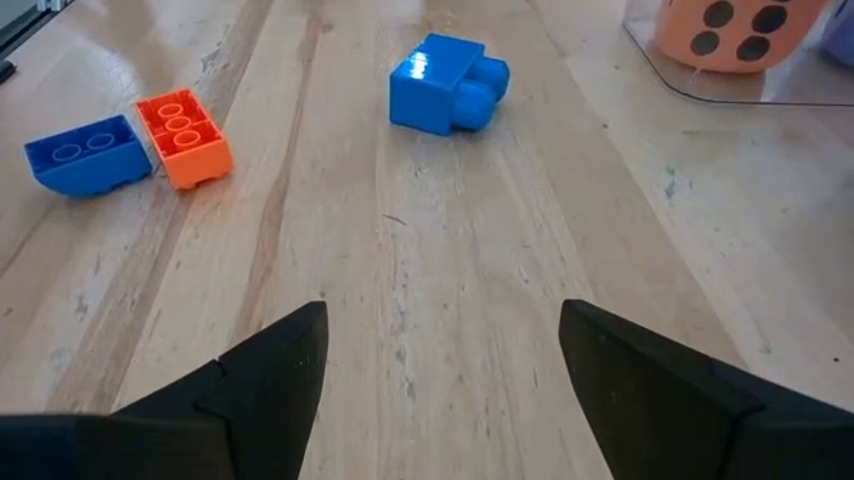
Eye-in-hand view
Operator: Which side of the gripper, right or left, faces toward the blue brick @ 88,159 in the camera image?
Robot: Left.
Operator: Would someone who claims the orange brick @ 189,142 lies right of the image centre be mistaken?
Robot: Yes.
